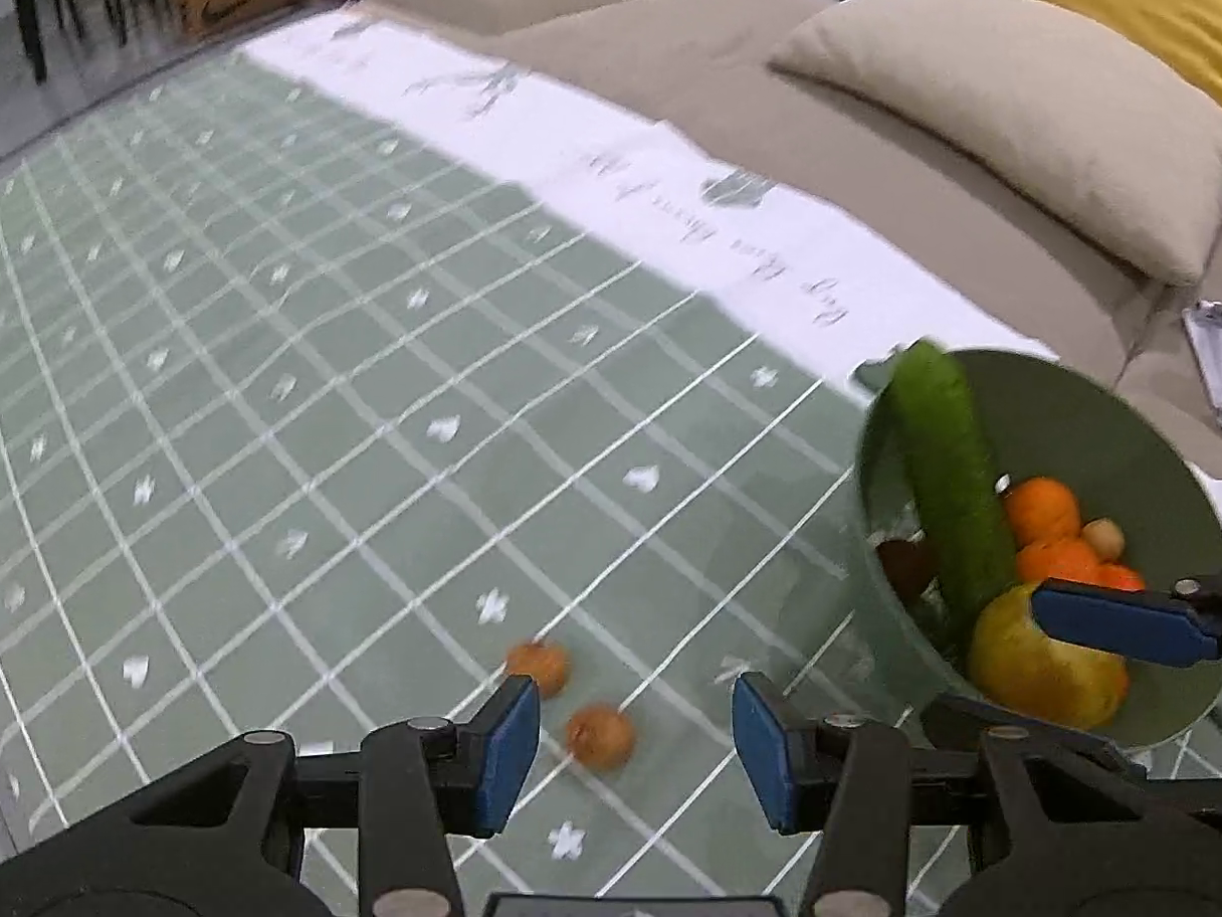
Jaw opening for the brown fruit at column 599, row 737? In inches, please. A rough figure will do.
1 inch, roughly.

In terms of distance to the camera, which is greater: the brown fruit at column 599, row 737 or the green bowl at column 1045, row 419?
The green bowl is deeper.

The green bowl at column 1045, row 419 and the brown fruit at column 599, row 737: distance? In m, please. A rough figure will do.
0.26 metres

